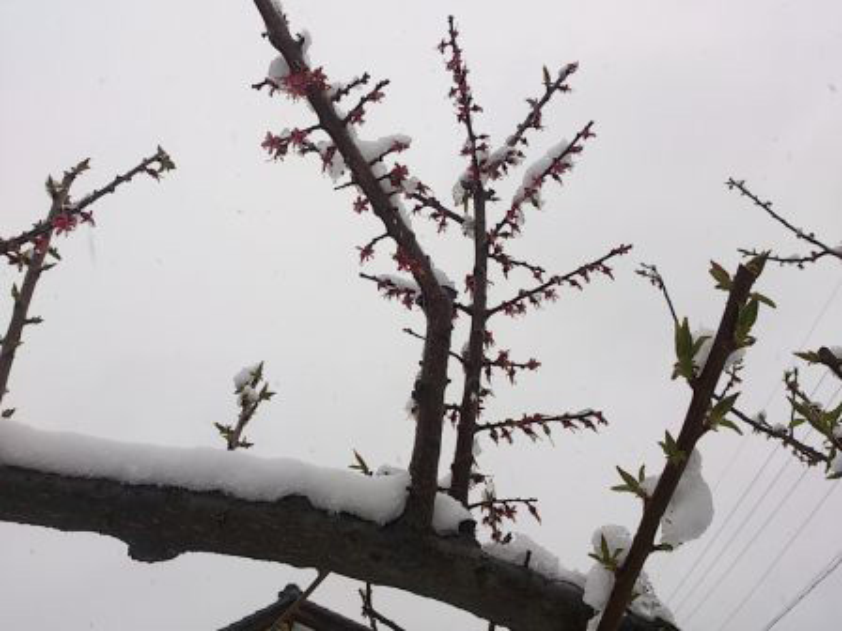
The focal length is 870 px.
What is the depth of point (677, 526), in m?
0.752
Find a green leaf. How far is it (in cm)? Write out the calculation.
Location: (683, 352)
Edges: (685, 318), (685, 378)
Span in pixels = 378 − 318 = 60 px
Real span ≈ 4.5 cm
Depth = focal length × real span / span in pixels = 870 × 4.5 / 60 = 65.2 cm
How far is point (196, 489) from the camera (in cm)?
96.9
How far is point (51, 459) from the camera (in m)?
0.967
